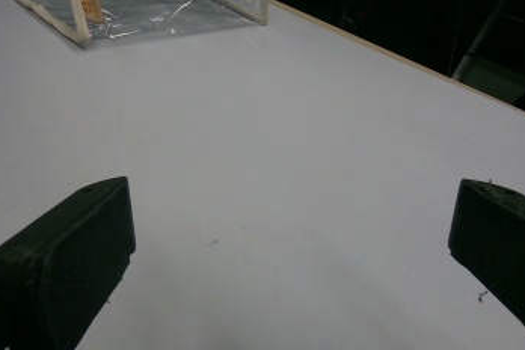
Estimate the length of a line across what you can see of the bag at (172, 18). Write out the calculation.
Physical size ≈ 26.5 cm
Edges: (41, 18), (267, 18)
Size in pixels = 267 - 41 = 226 px
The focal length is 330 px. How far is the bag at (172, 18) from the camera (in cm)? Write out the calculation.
Distance = focal length × physical size / size in pixels = 330 × 26.5 / 226 = 38.7 cm
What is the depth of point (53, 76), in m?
0.262
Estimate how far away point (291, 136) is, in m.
0.255
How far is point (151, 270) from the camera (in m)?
0.151
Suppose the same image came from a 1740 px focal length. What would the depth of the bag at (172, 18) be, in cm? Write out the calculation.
Distance = focal length × physical size / size in pixels = 1740 × 26.5 / 226 = 204.0 cm
